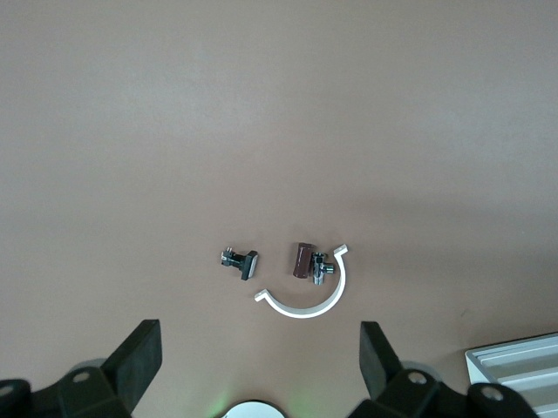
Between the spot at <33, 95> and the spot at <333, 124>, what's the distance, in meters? ~0.54 m
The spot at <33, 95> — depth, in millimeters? ~605 mm
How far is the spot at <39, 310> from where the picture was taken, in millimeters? ~691 mm
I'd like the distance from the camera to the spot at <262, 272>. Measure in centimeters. ~65 cm
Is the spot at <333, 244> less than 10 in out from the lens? no
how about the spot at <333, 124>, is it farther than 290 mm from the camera yes
